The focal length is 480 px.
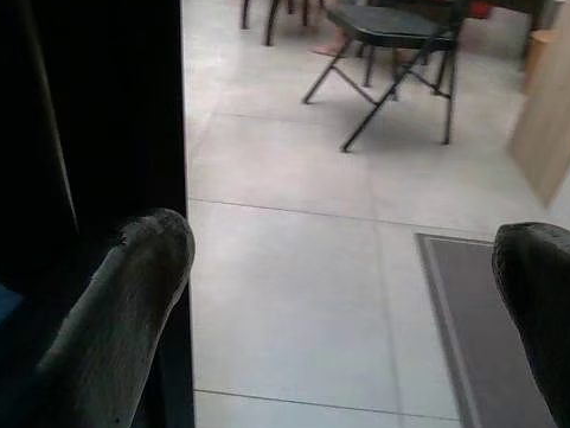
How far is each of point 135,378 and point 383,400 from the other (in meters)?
0.922

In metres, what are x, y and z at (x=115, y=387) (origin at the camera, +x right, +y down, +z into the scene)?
(-0.025, 0.025, 0.072)

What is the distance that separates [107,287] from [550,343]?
0.073m

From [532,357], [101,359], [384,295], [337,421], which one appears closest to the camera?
[101,359]

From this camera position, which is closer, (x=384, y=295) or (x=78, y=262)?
(x=78, y=262)

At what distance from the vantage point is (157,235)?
0.294 ft

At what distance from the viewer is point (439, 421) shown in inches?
35.45

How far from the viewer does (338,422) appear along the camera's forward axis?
0.878 meters

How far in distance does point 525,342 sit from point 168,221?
7.4 cm

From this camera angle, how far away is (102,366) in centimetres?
6.7

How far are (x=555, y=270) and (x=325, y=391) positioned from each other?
0.899 metres

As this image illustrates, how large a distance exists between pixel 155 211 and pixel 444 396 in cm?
97.0

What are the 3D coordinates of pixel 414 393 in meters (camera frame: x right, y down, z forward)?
(0.250, 0.346, 0.934)

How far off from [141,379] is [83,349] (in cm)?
2.6

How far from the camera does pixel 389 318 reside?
1065 millimetres

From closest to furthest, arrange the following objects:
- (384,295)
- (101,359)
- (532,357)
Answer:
(101,359) < (532,357) < (384,295)

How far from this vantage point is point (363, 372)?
956 mm

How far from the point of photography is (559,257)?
0.079m

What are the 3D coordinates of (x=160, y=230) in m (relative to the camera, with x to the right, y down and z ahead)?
(-0.024, 0.003, 0.092)

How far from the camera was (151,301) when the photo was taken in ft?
0.282

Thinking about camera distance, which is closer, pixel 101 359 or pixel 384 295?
pixel 101 359

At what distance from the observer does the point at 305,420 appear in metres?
0.872
